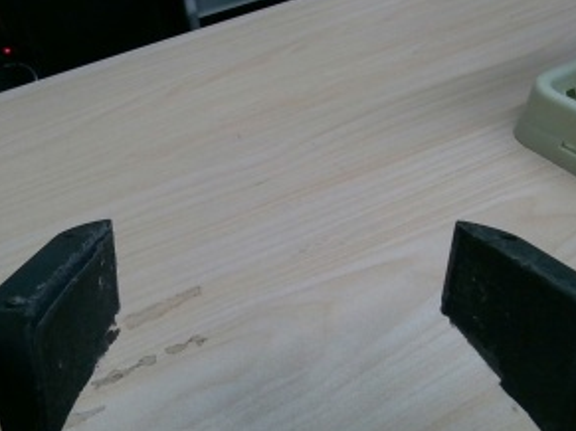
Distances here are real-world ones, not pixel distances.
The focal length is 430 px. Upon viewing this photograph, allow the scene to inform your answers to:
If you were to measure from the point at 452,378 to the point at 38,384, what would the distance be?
6.23 inches

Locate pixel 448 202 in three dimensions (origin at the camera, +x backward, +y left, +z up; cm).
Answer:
(-24.3, -8.6, 0.7)

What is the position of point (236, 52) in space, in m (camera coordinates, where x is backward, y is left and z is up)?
(-0.392, 0.048, 0.150)

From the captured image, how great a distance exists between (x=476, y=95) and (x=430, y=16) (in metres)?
0.133

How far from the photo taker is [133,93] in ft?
1.180

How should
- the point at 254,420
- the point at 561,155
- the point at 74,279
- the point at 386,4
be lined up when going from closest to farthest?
the point at 74,279, the point at 254,420, the point at 561,155, the point at 386,4

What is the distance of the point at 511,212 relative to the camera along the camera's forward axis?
0.234 meters

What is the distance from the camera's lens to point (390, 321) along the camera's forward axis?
7.71 inches

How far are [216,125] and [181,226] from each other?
100 mm

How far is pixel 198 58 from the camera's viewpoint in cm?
39.2

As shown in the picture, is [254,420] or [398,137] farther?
[398,137]

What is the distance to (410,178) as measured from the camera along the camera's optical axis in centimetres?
25.7

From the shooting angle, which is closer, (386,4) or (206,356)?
(206,356)

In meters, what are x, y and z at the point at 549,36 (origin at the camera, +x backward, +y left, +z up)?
(-0.354, -0.201, 0.139)

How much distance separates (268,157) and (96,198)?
11.6 cm

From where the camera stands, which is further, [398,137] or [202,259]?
[398,137]

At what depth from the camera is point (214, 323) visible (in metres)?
0.201

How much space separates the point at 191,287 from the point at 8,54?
1685 millimetres

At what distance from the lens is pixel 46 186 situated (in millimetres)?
284

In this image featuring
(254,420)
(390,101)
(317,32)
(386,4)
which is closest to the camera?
(254,420)

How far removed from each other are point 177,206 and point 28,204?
10.7 centimetres

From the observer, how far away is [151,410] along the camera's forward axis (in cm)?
17.4

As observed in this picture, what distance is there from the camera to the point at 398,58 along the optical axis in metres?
0.354
